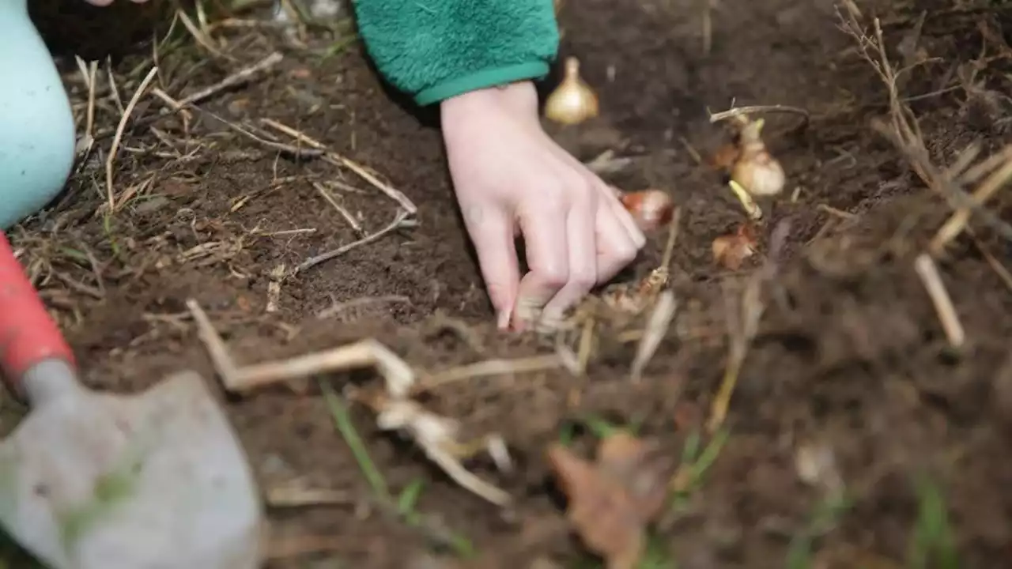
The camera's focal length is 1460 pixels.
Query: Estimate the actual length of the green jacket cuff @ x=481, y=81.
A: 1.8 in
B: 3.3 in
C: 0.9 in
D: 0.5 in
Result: B: 3.3 in
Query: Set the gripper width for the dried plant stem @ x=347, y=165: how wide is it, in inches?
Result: 0.2 in.
